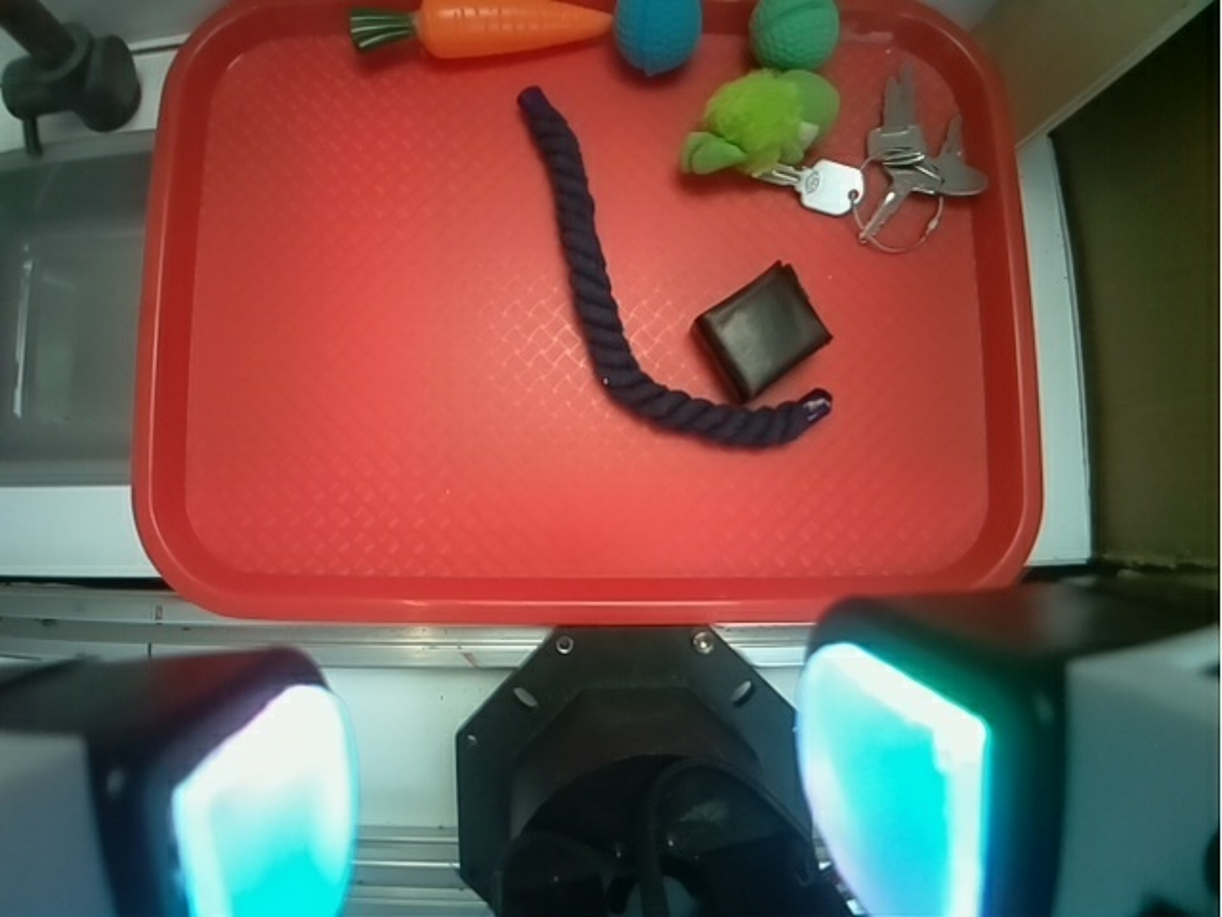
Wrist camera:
- With pixel x increasing to the right, is the red tray seen at column 384, row 497's x-coordinate minus the image centre's x positive or negative?
A. negative B. positive
- A
- Suppose the frame gets spun around a half turn. Would the green animal then be to the left or right of the carrot toy?
A. left B. right
- A
- With the camera looking straight north, which compass direction, east or west, leads from the teal ball seen at column 793, row 29 toward the carrot toy?
A. west B. east
- A
